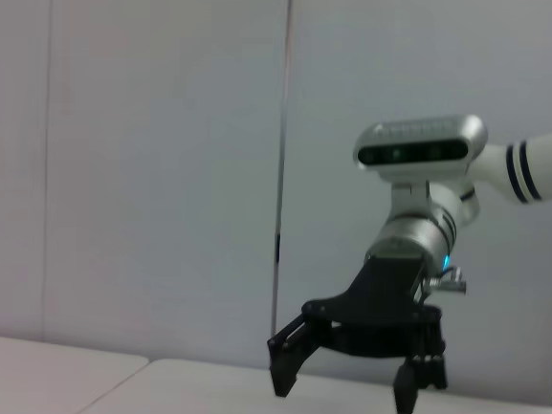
| depth at the pale wall @ (158,148) | 0.869 m. |
| the point at (177,114) depth from viewpoint | 0.860 m. |
| the pale wall @ (158,148) to the point at (244,20) dist | 0.224 m. |
| the point at (441,296) depth (from camera) | 0.802 m. |
